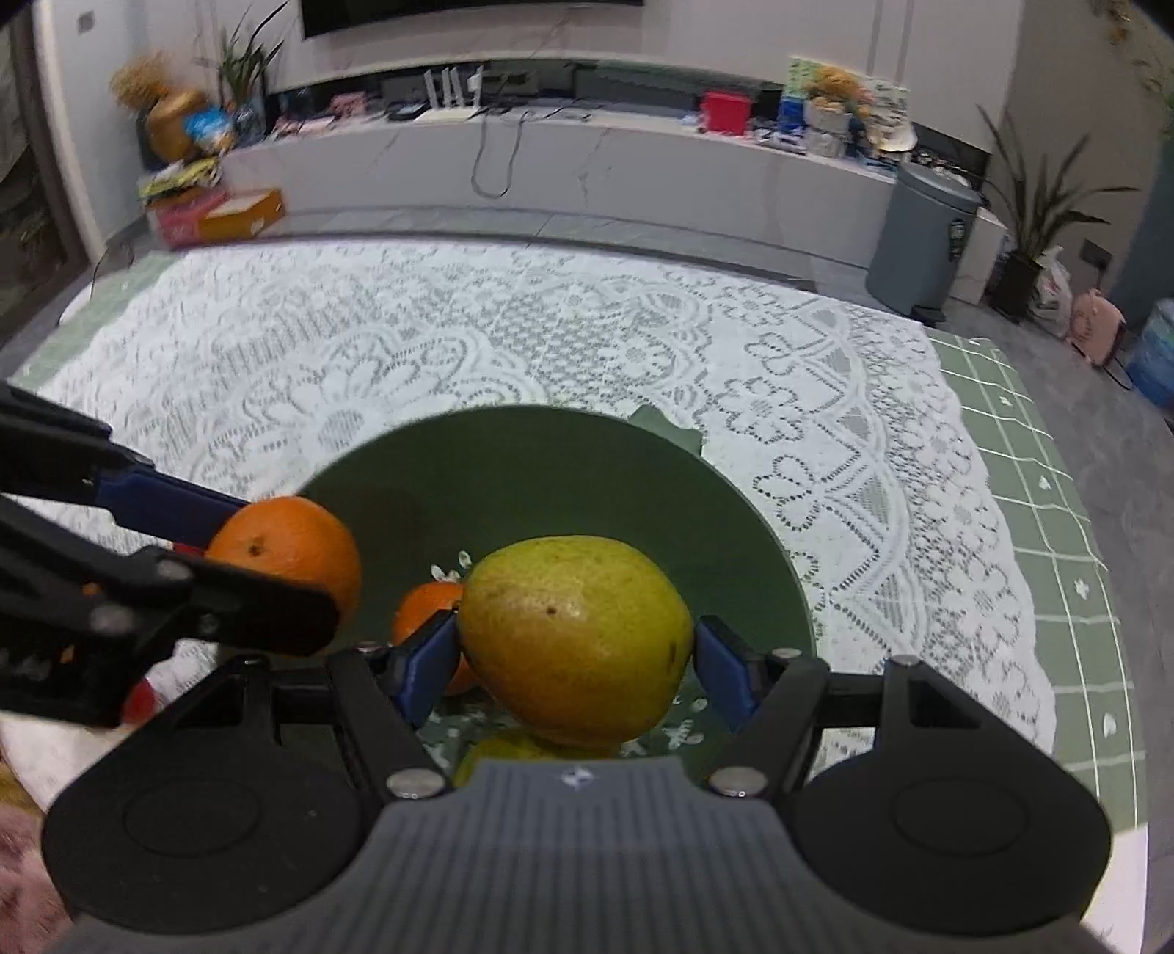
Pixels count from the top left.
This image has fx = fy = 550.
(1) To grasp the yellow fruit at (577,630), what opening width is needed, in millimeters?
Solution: 60
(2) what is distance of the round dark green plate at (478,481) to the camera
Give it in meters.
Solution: 0.237
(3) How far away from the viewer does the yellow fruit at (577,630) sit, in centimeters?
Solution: 12.2
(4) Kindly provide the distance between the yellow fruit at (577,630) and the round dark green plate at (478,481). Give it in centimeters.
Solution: 12.8
